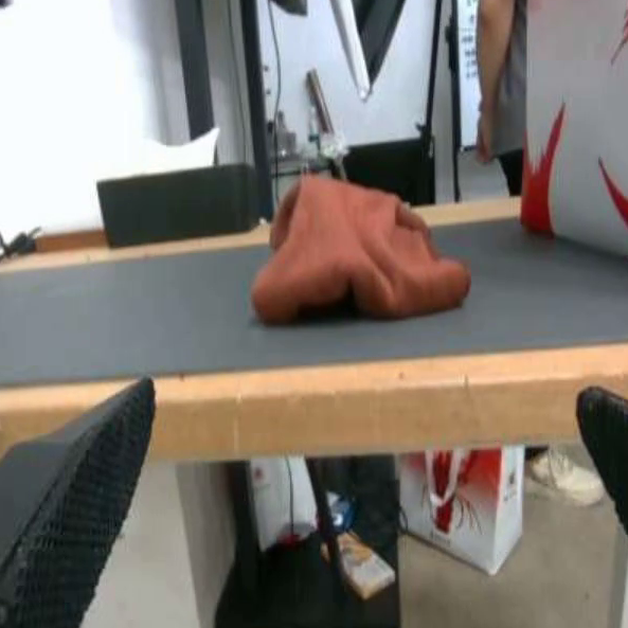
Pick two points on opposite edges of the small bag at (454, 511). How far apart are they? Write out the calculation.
True size ≈ 33.8 cm
Edge pixels: (400, 514), (523, 509)
Size in pixels = √((523 - 400)² + (514 - 509)²) = 123 px
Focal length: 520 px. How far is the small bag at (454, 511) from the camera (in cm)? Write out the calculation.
Depth = focal length × true size / size in pixels = 520 × 33.8 / 123 = 142.9 cm
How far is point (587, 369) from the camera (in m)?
0.220
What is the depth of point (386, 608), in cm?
119.7
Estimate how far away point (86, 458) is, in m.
0.090
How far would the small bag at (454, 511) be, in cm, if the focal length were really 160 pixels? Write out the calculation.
Depth = focal length × true size / size in pixels = 160 × 33.8 / 123 = 44.0 cm
